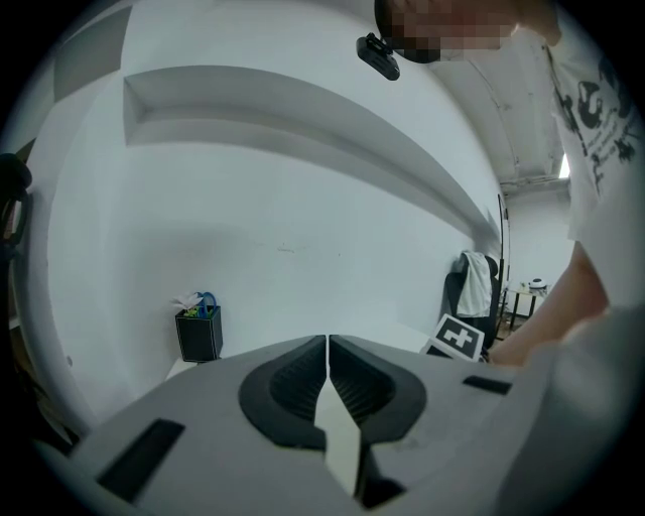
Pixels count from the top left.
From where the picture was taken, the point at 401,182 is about 62.1 cm away.
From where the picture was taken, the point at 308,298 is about 45.9 cm away.
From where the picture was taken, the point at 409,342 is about 67.2 cm away.
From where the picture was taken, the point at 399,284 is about 63.0 cm away.
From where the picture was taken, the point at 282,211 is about 41.8 cm away.
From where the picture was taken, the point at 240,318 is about 37.7 cm away.
